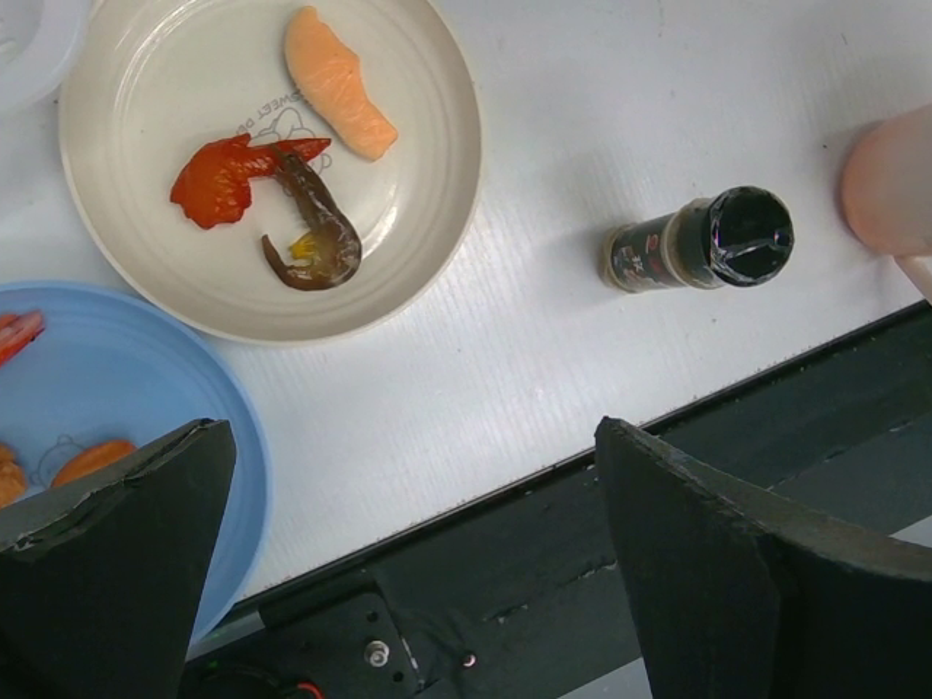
Question: I'm about to grab the black-lidded jar. How wide is it?
A. 0.04 m
B. 0.02 m
Answer: A

Question: Say how far the cream plate at column 179, row 83 is from the blue plate at column 120, row 374.
A. 0.26 m
B. 0.15 m
Answer: B

Question: I want to know how far the black-lidded jar is from the camera.
A. 0.25 m
B. 0.16 m
Answer: A

